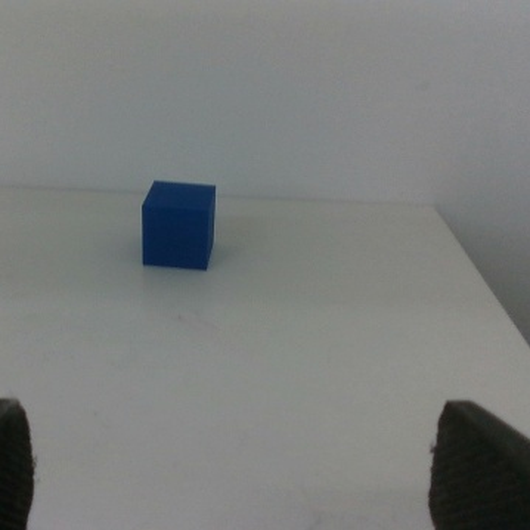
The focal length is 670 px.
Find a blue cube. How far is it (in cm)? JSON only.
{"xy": [177, 223], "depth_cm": 48.8}
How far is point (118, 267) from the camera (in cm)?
51.3
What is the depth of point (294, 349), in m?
0.43
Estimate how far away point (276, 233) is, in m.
0.58
